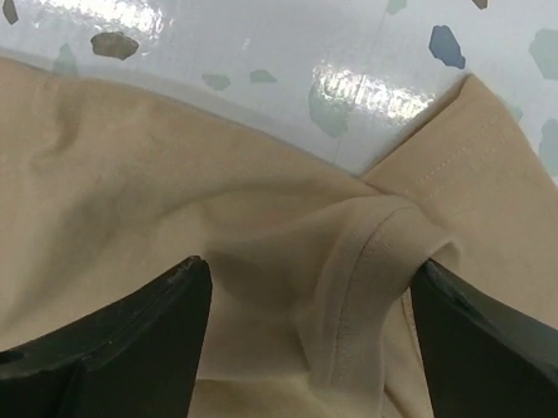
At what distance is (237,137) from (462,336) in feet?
0.293

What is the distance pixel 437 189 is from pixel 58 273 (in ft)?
0.417

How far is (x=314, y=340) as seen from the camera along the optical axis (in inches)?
6.17

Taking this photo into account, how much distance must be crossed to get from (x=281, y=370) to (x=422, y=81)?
10.8cm

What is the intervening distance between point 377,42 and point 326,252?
0.068 m

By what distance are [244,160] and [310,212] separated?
0.085ft

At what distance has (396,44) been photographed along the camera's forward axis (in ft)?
0.511

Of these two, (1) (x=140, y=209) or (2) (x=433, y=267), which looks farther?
(1) (x=140, y=209)

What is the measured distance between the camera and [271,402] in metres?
0.177

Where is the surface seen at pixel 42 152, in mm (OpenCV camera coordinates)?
(-72, -17, 154)

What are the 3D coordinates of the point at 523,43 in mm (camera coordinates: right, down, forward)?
(80, -54, 156)

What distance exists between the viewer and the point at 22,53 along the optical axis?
15.6 centimetres

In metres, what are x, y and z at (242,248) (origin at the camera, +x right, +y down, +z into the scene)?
(-0.011, 0.012, 0.155)

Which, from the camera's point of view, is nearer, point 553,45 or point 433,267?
point 433,267

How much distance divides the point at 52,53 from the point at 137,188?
0.163 ft

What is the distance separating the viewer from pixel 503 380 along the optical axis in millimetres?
77

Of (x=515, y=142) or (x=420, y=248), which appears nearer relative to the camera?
(x=420, y=248)

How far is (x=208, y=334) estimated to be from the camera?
0.546 ft

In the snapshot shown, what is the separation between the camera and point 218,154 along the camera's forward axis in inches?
6.01

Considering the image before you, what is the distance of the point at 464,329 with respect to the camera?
97mm

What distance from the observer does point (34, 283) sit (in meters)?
0.159
